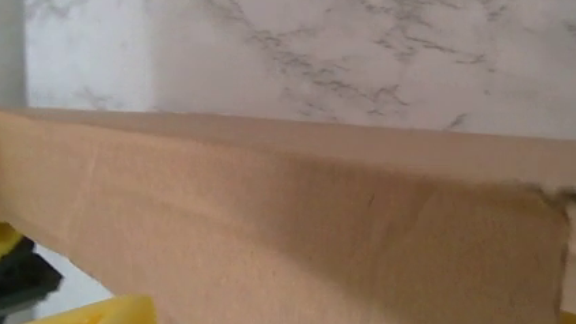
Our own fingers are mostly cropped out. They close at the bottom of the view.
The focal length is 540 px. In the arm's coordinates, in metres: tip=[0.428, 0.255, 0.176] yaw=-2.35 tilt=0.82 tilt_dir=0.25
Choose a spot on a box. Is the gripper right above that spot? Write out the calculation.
Box: at (372, 281)
Spot straight below the gripper: (331, 319)
Gap right in the picture ≈ 0.009 m
Gap up in the picture ≈ 0.009 m
Picture right, in the arm's axes = (cos(yaw), sin(yaw)) = (cos(-2.35), sin(-2.35)) = (-0.703, -0.711)
Picture up, in the arm's axes = (-sin(yaw), cos(yaw)) = (0.711, -0.703)
Move = gap right × picture right + gap up × picture up = 0.009 × (-0.703, -0.711) + 0.009 × (0.711, -0.703) = (0.000, -0.013) m
New position = tip + move = (0.428, 0.255) + (0.000, -0.013) = (0.428, 0.242) m
Length of the move = √(0.000² + (-0.013)²) = 0.013 m
Lined up (within 0.02 m)? 0.013 < 0.02, so yes
